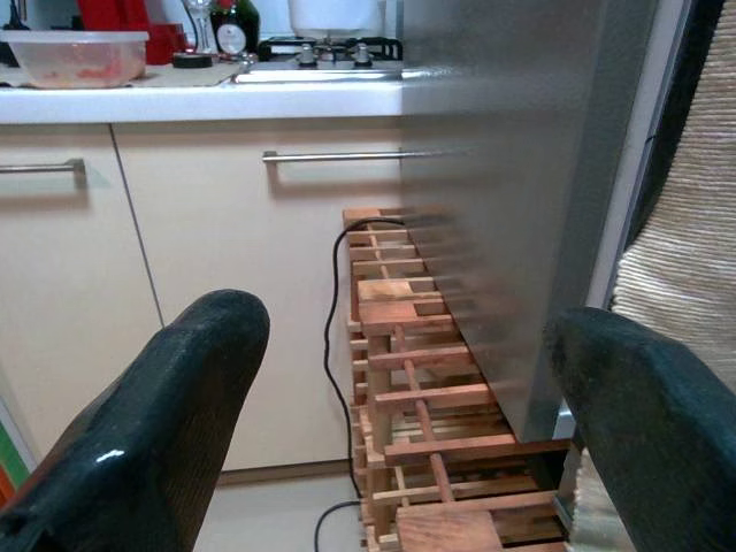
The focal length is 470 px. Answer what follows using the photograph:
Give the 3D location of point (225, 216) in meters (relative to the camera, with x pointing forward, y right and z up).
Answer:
(0.646, -0.198, 0.082)

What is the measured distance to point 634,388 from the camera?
74 mm

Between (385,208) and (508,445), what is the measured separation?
1.377ft

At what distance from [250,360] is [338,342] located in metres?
0.683

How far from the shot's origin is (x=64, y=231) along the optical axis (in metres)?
0.636

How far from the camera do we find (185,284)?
27.20 inches

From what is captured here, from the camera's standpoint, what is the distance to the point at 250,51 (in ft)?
3.098

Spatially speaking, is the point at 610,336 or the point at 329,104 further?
the point at 329,104

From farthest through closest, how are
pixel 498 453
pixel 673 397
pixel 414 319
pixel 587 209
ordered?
pixel 414 319, pixel 498 453, pixel 587 209, pixel 673 397

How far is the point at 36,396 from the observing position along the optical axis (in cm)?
76.9

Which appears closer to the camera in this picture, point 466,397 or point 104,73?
point 466,397

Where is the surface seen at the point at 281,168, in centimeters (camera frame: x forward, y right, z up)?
(62.2, -11.7, 14.4)

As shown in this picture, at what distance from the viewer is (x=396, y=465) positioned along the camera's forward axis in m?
0.298

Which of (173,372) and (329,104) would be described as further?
(329,104)

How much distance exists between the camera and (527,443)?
0.975 ft

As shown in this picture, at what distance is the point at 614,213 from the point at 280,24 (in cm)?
99.4

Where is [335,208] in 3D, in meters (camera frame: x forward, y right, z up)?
(0.658, -0.047, 0.095)

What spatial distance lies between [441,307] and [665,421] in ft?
1.285

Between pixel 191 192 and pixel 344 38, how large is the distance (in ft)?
1.480

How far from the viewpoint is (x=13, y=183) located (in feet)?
1.961

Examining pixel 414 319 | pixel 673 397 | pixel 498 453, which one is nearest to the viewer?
pixel 673 397

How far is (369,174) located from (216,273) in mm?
268

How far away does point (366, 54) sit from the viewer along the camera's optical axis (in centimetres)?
64.0
